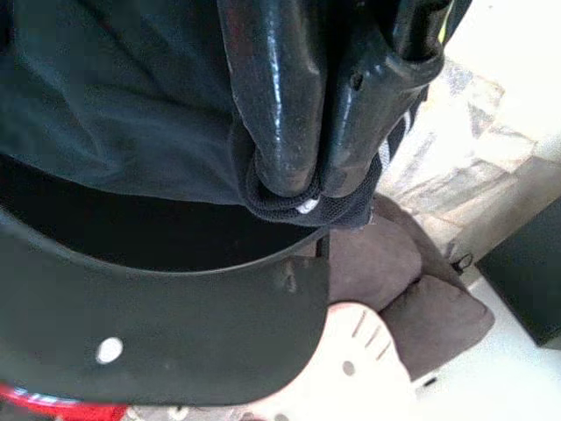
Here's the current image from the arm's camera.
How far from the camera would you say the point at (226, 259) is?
The point at (226, 259) sits about 31.5 centimeters away.
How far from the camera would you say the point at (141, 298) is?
The point at (141, 298) sits about 33.5 centimeters away.
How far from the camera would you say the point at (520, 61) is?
The point at (520, 61) sits about 98.4 centimeters away.
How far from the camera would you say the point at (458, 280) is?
The point at (458, 280) sits about 97.2 centimeters away.
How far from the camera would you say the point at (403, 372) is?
The point at (403, 372) sits about 85.0 centimeters away.
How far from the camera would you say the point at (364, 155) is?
The point at (364, 155) sits about 7.0 centimeters away.
